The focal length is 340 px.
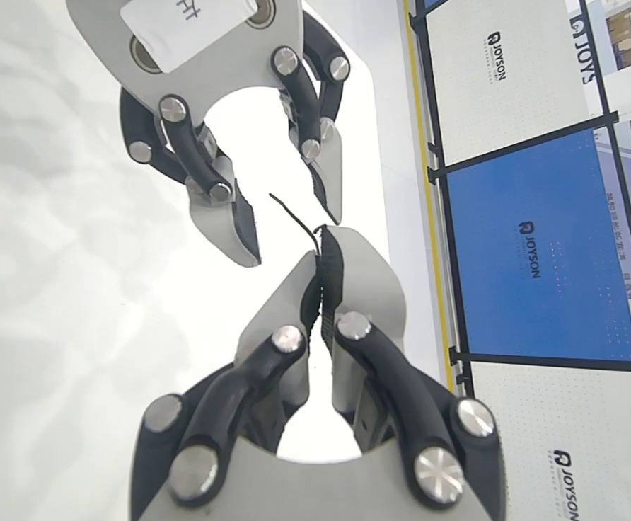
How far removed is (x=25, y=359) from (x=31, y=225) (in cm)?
8.9

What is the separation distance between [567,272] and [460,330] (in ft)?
2.426

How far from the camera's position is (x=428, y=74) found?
254.4 cm

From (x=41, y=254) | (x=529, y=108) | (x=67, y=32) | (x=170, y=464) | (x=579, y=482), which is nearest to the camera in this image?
(x=170, y=464)

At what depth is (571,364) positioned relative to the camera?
5.879ft

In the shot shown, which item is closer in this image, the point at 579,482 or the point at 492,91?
the point at 579,482

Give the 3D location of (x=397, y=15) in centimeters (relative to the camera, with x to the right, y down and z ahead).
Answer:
(67.7, -196.9, 248.7)

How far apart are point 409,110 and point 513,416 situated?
2.235 m

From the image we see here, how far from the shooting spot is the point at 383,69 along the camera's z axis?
2.201 metres

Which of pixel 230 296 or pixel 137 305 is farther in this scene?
pixel 230 296

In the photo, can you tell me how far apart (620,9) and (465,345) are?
147.75 inches

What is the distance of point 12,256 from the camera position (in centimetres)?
21.3

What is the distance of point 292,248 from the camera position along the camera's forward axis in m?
0.409

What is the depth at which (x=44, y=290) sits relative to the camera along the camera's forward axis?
0.733 ft

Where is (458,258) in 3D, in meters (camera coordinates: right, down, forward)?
(1.068, -0.020, 2.296)

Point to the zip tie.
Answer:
(297, 221)

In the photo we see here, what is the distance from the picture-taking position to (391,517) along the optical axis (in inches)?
2.08

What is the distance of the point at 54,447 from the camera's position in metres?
0.217
